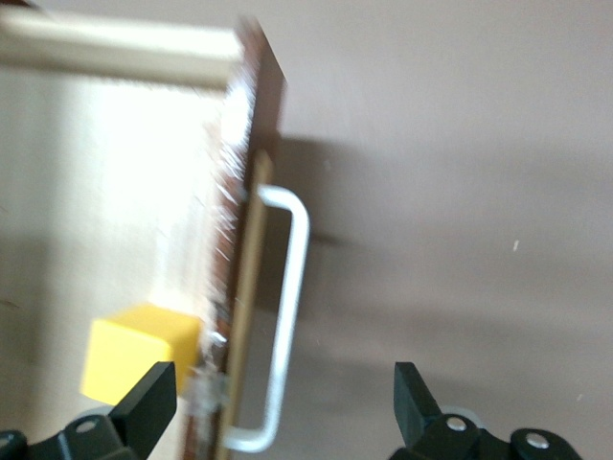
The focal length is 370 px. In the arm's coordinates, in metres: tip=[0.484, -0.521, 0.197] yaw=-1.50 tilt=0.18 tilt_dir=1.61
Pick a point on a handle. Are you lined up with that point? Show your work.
Handle: pixel (243, 440)
Where the gripper would land: (337, 279)
Offset right in the image ≈ -0.044 m
Offset up in the image ≈ -0.073 m
Image right, in the arm's axes = (cos(yaw), sin(yaw)) = (cos(-1.50), sin(-1.50)) = (0.071, -0.997)
Image up, in the arm's axes = (-sin(yaw), cos(yaw)) = (0.997, 0.071)
Move = offset right · image right + offset up · image up = -0.044 · (0.071, -0.997) + (-0.073) · (0.997, 0.071) = (-0.076, 0.039) m
Goal = tip + move = (0.484, -0.521) + (-0.076, 0.039) = (0.408, -0.482) m
Length of the move = √((-0.076)² + 0.039²) = 0.085 m
Lined up (within 0.02 m)? 0.085 ≥ 0.02, so no
